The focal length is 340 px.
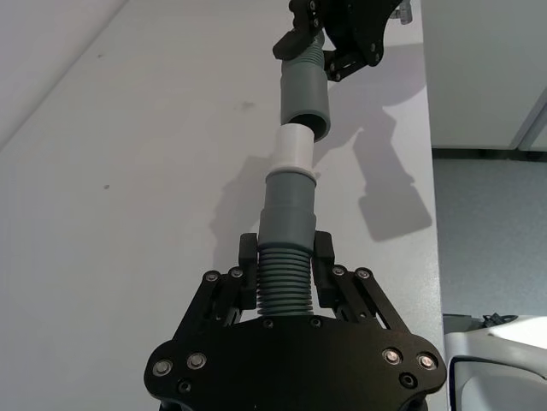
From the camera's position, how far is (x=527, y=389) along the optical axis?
58.2cm

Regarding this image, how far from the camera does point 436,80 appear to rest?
3.858 feet

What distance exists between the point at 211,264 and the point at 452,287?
3.587 feet

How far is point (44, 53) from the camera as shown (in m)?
0.47

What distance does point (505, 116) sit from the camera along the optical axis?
1247mm

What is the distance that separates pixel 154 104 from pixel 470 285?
115.8 cm

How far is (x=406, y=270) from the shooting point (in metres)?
0.28

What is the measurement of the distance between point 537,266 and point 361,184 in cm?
118.4

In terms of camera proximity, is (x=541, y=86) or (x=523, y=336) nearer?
(x=523, y=336)

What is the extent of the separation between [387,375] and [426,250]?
208mm

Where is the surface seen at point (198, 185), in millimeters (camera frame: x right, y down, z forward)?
(-79, -23, 359)

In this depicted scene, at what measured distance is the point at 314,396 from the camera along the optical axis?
92mm

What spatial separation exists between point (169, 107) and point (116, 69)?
0.431 feet

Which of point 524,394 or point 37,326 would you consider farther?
point 524,394

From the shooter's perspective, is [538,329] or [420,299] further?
[538,329]

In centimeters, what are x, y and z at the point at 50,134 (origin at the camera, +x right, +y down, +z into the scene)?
(-27.9, -9.0, 41.8)

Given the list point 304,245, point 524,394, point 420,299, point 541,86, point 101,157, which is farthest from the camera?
point 541,86

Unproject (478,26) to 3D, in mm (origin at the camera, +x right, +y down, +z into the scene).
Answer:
(617, -542, 999)

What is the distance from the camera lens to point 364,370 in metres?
0.10

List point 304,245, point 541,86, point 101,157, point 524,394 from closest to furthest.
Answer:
point 304,245 → point 101,157 → point 524,394 → point 541,86

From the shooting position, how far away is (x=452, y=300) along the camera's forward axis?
111.9cm

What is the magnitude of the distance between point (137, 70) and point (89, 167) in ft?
0.59

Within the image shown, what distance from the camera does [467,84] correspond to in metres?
1.16
